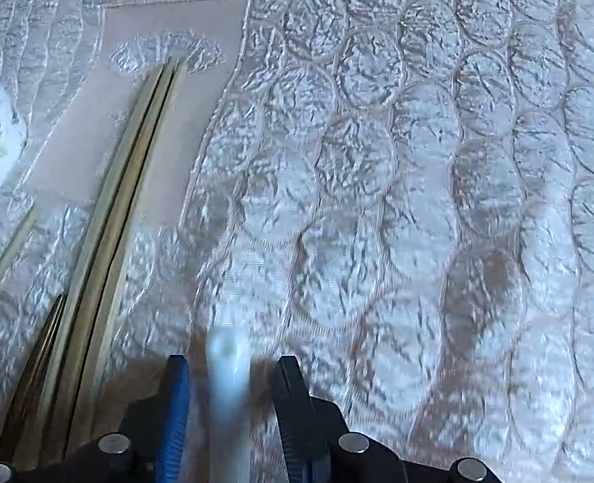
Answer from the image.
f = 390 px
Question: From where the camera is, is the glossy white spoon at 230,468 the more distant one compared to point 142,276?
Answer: No.

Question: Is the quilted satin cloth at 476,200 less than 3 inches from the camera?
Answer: No.

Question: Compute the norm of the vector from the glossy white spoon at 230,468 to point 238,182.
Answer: 4.2 inches.

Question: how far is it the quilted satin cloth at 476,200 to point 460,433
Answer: 3.3 inches.

